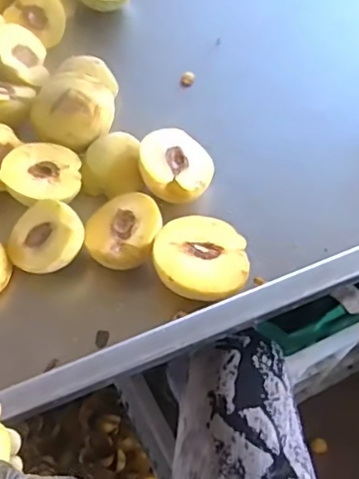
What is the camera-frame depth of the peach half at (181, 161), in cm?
52.4
